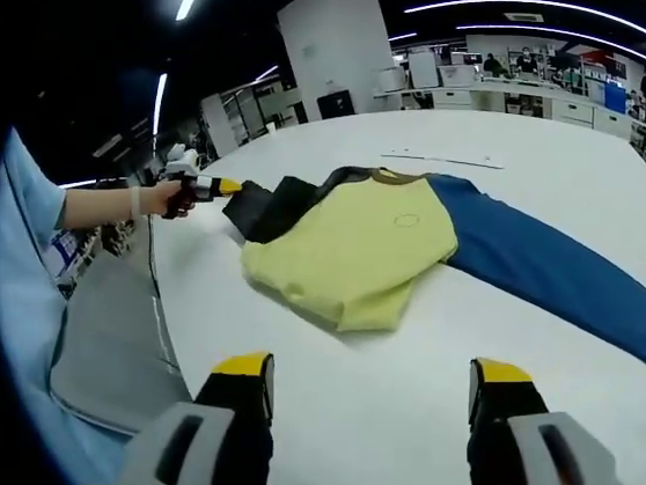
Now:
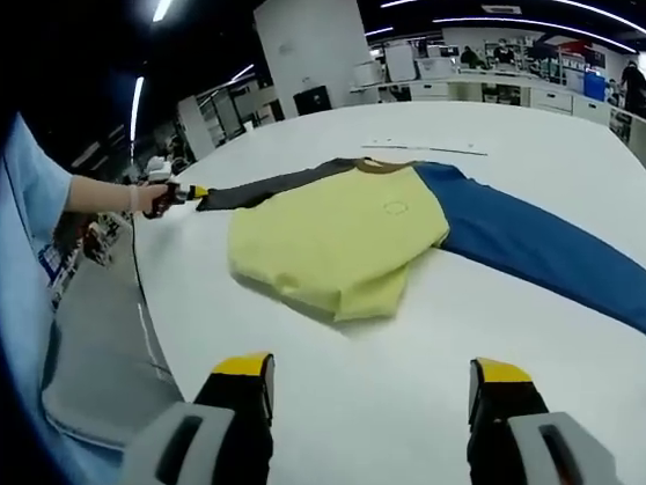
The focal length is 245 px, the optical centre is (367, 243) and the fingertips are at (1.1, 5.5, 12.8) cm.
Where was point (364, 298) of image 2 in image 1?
[366, 310]
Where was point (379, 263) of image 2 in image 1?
[384, 276]
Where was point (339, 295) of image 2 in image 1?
[342, 307]
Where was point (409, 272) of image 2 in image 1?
[413, 287]
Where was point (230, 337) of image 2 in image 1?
[239, 339]
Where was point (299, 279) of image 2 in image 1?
[305, 288]
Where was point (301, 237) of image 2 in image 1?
[313, 247]
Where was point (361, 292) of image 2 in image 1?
[363, 305]
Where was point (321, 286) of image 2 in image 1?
[326, 296]
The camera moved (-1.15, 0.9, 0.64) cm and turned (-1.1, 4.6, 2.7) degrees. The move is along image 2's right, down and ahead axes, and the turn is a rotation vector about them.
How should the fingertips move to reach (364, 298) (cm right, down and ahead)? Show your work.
In image 1: (366, 310)
Lens distortion: too large to triangulate
Depth ≈ 19.7 cm
Right of the camera = (x - centre x) * depth / focal length = (364 - 367) * 19.7 / 245 = -0.2 cm
Down from the camera = (y - centre y) * depth / focal length = (298 - 243) * 19.7 / 245 = 4.4 cm
Offset = (right, down, depth) - fingertips = (-0.2, 4.4, 19.7) - (1.1, 5.5, 12.8) = (-1.3, -1.1, 6.9) cm
Would closing now pinch that exact spot? no
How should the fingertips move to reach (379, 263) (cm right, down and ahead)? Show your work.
In image 1: (384, 276)
Lens distortion: small
Without the rotation = (384, 276) rotated by (1.1, -4.6, -2.7) degrees = (366, 271)
Shift in x = 366 - 379 = -13 px
Pixels from centre = 366 - 367 = -1 px
Depth = (focal length * move right - pixels from centre * move ahead) / shift = (245 * (-1.15) - (-1) * 0.64) / (-13) = (-281.75 - (-0.64)) / (-13) = -281.11 / (-13) = 21.6 cm
Right of the camera = (x - centre x) * depth / focal length = (379 - 367) * 21.6 / 245 = 1.1 cm
Down from the camera = (y - centre y) * depth / focal length = (263 - 243) * 21.6 / 245 = 1.8 cm
Offset = (right, down, depth) - fingertips = (1.1, 1.8, 21.6) - (1.1, 5.5, 12.8) = (0.0, -3.7, 8.8) cm
Would closing now pinch that exact spot? no
